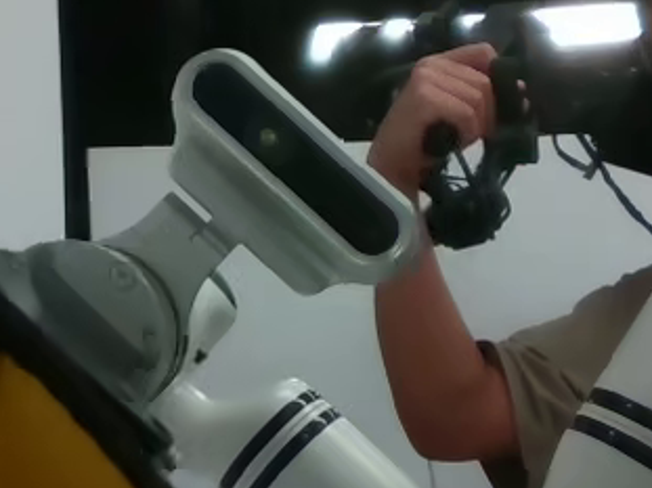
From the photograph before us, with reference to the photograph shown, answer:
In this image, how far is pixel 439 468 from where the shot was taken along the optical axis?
1.492 metres

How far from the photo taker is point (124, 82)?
193.08 inches

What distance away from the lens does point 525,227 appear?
4.964 ft

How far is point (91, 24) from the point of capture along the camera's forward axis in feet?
14.814

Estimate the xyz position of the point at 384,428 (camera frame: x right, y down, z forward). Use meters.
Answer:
(0.068, 0.216, 1.499)

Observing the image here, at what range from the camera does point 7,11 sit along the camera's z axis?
1.018m

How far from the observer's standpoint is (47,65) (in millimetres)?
1009

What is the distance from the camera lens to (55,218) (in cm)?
95.8

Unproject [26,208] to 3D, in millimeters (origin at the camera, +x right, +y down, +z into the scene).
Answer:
(-227, -27, 953)

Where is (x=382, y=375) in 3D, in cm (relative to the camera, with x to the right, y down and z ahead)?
(6.7, 15.7, 152.4)

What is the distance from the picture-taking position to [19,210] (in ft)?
3.119

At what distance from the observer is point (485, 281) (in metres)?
1.477
